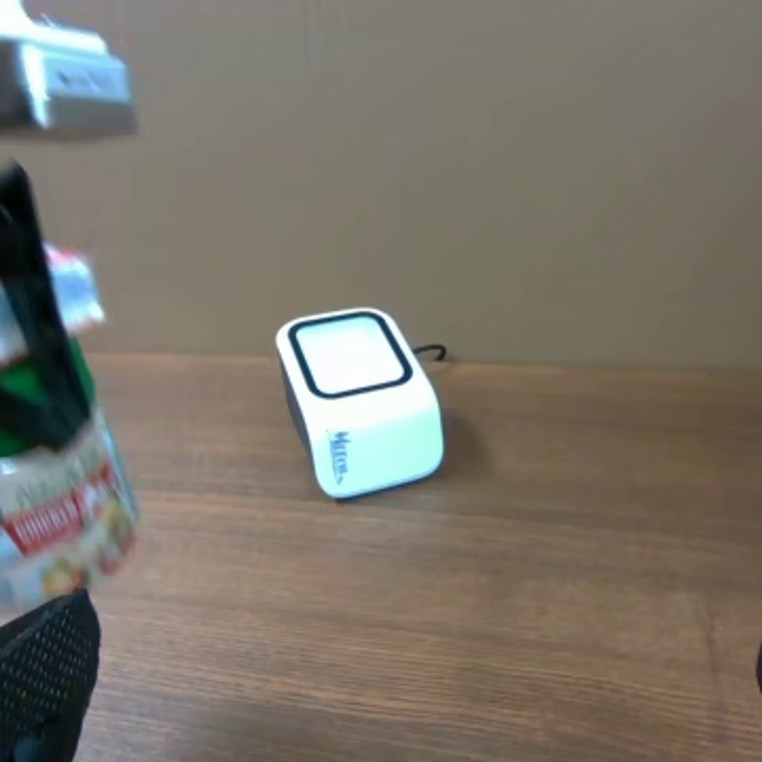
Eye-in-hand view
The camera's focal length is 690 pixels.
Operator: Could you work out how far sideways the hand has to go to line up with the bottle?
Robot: left by 12.1 cm
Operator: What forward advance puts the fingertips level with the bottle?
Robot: 9.4 cm
